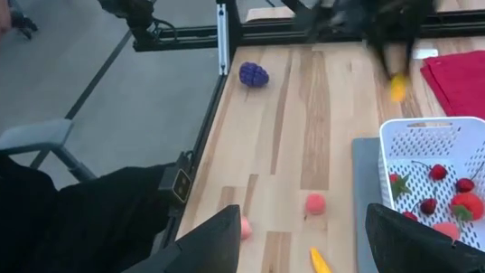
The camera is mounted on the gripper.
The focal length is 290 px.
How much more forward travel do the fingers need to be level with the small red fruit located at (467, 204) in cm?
roughly 25.0 cm
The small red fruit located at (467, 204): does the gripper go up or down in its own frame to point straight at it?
down
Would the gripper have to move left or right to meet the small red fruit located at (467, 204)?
right
